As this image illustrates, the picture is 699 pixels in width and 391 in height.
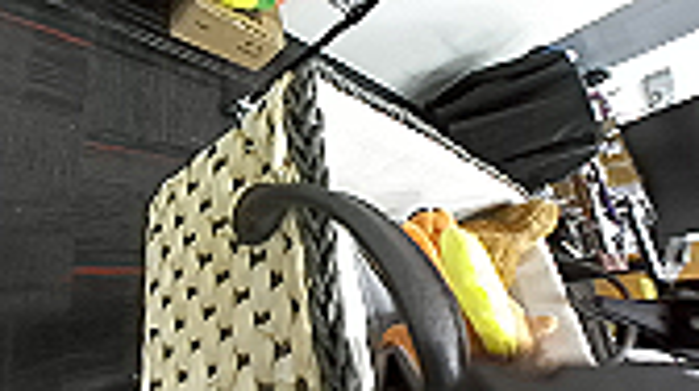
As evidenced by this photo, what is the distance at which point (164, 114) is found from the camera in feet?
3.716

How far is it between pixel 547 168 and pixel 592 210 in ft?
1.537

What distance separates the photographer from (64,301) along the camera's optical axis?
0.815 meters

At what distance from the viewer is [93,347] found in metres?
0.829

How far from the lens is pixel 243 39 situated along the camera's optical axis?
3.401 ft

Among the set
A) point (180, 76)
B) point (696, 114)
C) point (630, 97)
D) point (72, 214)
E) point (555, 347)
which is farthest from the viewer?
point (630, 97)

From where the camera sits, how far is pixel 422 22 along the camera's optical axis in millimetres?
1599

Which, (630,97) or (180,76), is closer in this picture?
(180,76)

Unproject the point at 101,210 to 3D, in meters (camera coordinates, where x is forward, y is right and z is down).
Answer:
(0.926, -0.605, 0.011)

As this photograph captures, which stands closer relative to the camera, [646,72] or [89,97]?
[89,97]

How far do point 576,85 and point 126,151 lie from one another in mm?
1540

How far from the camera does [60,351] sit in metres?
0.785

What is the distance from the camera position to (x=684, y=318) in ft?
1.237

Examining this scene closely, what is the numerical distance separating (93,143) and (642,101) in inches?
118.76

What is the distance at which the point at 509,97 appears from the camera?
1555 millimetres

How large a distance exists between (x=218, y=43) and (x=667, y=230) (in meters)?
2.137

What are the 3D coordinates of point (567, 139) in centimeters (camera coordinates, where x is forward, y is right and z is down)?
(138.3, 83.1, -24.8)

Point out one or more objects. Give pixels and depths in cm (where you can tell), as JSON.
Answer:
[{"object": "floor", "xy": [72, 176], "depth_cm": 90.1}, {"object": "cream woven basket", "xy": [222, 280]}]
